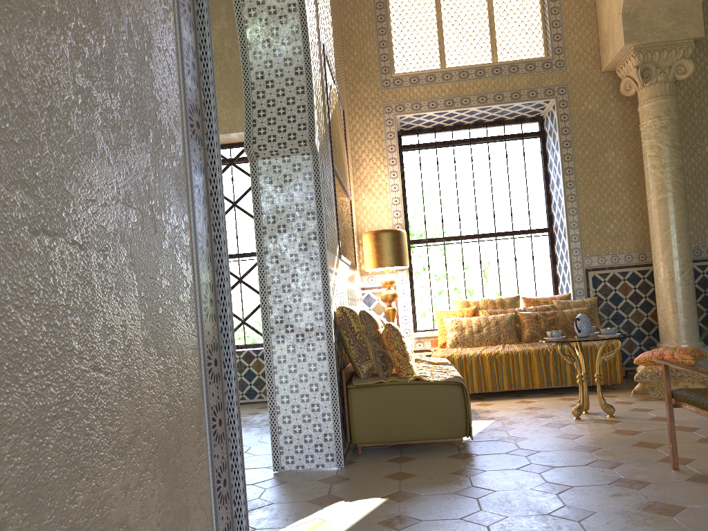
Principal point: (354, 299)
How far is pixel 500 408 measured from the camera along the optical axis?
8.58 metres

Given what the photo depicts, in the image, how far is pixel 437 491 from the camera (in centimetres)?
499

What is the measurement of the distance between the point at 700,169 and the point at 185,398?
10985mm

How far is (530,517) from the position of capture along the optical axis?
4219mm

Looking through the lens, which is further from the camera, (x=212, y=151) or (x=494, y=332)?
(x=494, y=332)

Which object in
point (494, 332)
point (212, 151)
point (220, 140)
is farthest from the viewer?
point (220, 140)

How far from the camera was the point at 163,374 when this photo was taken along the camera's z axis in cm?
191

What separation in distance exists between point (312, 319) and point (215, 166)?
354 cm

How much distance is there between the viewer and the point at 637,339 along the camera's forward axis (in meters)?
10.6

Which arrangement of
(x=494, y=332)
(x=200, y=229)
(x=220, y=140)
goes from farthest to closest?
(x=220, y=140), (x=494, y=332), (x=200, y=229)

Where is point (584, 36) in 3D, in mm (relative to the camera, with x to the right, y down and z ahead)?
(4042, -4606, 10733)

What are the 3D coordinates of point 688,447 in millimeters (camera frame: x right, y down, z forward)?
(3126, 1381, 5712)

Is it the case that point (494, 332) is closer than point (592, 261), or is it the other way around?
point (494, 332)

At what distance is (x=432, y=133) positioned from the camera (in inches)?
483

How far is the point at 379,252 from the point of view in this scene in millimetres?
9853

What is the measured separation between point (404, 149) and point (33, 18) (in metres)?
11.0

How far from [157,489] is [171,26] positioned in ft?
5.32

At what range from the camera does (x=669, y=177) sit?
968 centimetres

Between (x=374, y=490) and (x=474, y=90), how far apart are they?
8060mm

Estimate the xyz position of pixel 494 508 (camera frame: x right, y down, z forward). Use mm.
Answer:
(1023, 1526, 4473)

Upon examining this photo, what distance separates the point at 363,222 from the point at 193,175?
28.8 ft

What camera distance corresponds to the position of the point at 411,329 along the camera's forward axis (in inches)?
429
